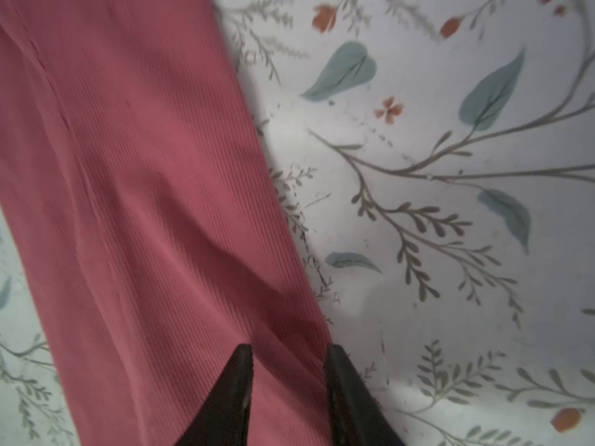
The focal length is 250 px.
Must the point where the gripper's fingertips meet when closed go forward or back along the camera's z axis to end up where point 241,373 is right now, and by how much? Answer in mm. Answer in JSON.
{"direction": "back", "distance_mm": 18}

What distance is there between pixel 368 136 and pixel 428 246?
0.05 meters

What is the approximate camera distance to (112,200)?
4.70 inches

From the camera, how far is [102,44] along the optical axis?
11.8cm

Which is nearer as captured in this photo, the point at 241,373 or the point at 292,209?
the point at 241,373

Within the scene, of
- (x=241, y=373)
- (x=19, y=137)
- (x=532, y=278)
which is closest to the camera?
(x=241, y=373)

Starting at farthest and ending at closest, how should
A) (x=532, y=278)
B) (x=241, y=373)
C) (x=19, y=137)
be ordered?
(x=19, y=137), (x=532, y=278), (x=241, y=373)

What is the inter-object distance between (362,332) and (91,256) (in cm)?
13.8

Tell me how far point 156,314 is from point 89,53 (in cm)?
12.6

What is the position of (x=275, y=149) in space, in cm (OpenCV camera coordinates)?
(-1.1, -3.3, 11.8)

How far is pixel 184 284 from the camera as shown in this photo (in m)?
0.12

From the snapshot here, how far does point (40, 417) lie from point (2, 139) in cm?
15.9

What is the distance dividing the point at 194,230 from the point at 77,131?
0.08 metres

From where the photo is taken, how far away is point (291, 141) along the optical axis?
116 mm

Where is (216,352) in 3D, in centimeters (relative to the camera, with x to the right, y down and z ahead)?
(-3.9, 5.9, 12.1)

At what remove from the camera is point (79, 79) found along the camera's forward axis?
0.12 m

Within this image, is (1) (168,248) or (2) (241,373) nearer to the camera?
(2) (241,373)

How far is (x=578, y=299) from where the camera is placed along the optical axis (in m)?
0.10

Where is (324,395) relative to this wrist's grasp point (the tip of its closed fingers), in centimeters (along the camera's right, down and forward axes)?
(1.6, 2.4, 1.8)

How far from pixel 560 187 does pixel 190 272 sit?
154 millimetres

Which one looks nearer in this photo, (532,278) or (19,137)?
(532,278)

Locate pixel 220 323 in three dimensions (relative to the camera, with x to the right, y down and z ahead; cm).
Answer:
(-3.6, 4.4, 11.7)

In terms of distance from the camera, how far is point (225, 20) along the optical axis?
0.388 feet

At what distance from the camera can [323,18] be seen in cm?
11.1

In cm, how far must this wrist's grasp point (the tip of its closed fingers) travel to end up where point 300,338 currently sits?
2.2

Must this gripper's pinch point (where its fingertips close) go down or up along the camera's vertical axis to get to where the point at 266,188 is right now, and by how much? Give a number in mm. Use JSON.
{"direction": "up", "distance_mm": 63}

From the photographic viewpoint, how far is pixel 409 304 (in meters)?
0.11
